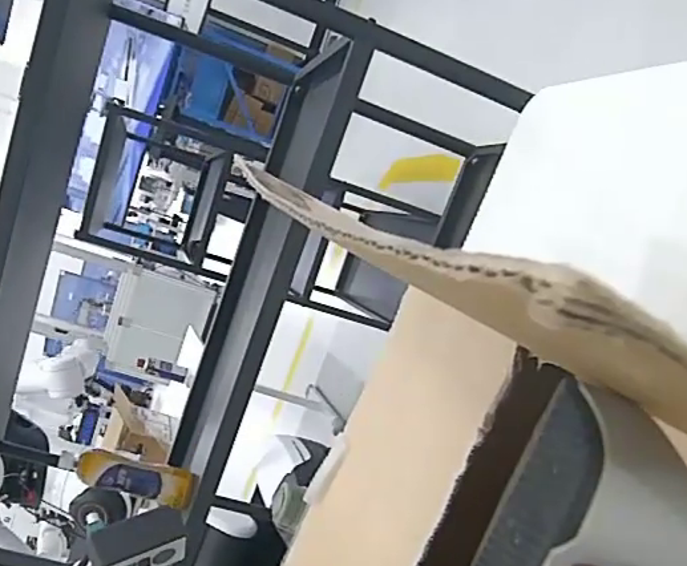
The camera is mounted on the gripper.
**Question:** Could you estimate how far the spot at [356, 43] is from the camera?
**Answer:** roughly 75 cm

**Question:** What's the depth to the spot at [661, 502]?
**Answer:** roughly 8 cm

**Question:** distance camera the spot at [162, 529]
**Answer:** roughly 40 cm

